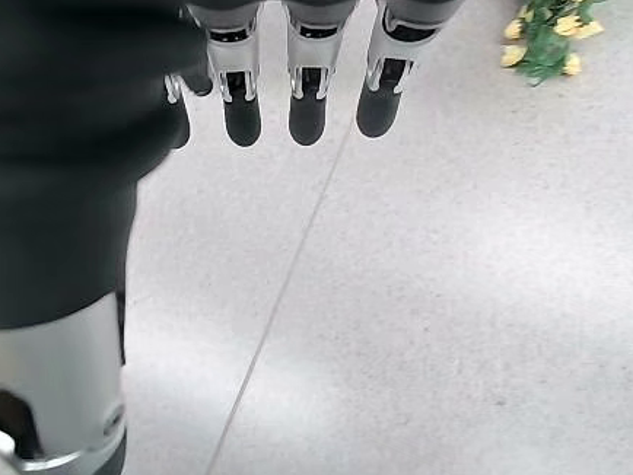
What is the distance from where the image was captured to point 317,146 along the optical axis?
55.1cm

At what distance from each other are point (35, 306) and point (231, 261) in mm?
459

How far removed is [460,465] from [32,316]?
1.445 feet

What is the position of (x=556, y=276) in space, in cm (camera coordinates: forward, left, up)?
(47.2, -22.1, -3.7)

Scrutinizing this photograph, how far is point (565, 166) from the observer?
507 millimetres

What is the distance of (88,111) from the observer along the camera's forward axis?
5.0cm

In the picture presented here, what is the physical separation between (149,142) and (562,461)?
46.7cm

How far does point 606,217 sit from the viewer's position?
48.6 cm

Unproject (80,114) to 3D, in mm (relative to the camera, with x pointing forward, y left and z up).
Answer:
(49, 27, 14)

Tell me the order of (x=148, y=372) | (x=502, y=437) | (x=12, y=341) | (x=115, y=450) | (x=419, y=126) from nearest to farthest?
(x=12, y=341) → (x=115, y=450) → (x=502, y=437) → (x=148, y=372) → (x=419, y=126)

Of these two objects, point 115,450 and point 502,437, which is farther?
point 502,437

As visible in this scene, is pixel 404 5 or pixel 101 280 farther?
pixel 404 5

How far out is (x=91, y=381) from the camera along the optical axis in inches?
2.68

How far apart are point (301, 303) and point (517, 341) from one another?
0.20 meters

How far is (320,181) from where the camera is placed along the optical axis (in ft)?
1.75

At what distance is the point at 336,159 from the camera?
0.54 m

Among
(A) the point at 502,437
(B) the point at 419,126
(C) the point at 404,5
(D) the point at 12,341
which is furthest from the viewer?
(B) the point at 419,126

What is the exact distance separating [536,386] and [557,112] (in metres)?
0.28

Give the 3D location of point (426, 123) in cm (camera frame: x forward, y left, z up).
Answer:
(54.3, -12.0, 12.7)

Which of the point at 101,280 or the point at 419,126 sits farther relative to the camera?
the point at 419,126

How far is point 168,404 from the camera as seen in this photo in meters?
0.46

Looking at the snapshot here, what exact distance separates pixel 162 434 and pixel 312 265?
0.24 m

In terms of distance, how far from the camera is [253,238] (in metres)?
0.52
